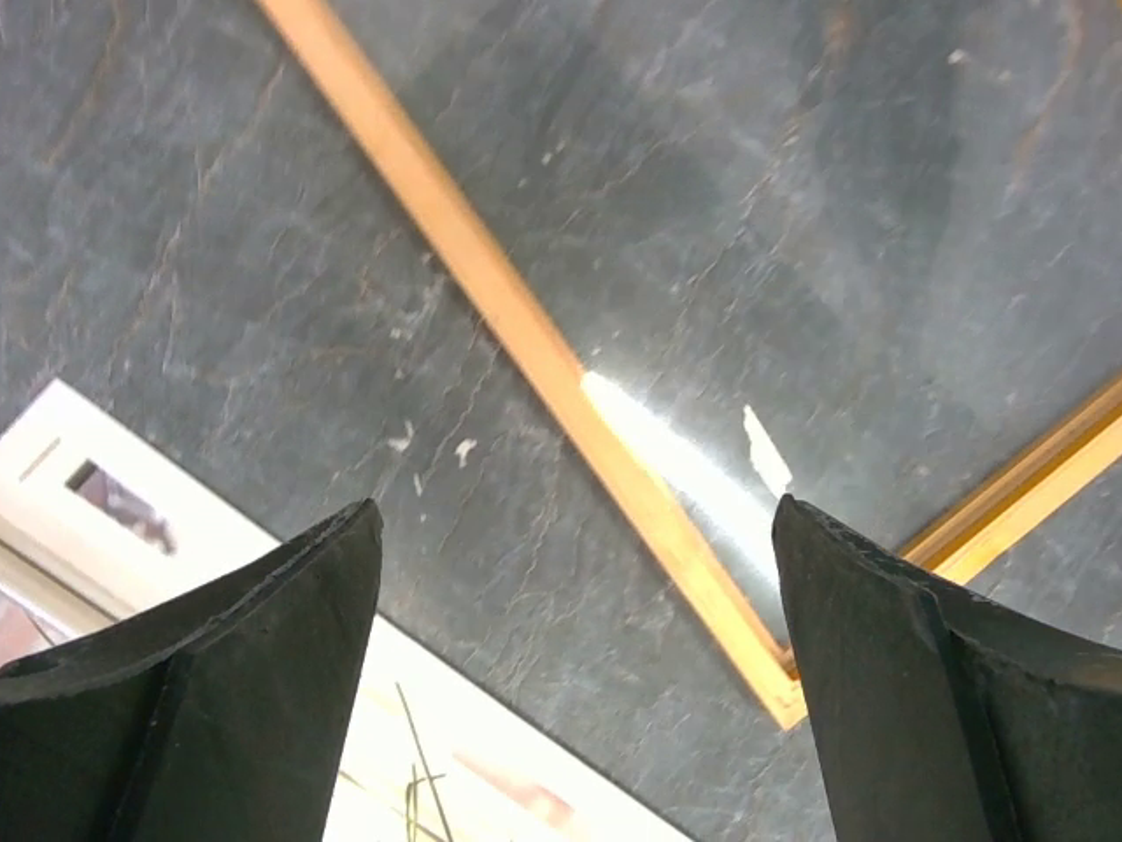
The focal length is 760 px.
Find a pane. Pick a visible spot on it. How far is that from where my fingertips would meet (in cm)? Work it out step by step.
Where the fingertips would meet: at (578, 518), depth ≈ 14.9 cm
Pane: at (93, 483), depth ≈ 27.4 cm
Forward = object depth − fingertip depth = 27.4 − 14.9 = 12.5 cm
Right of the fingertips ≈ -17.8 cm
Down from the fingertips ≈ 0.3 cm
Straight-line distance = √(forward² + right² + down²) = √(12.5² + (-17.8)² + 0.3²) = 21.8 cm
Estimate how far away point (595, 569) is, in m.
0.311
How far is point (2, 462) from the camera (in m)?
0.267
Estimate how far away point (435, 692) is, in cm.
29.9
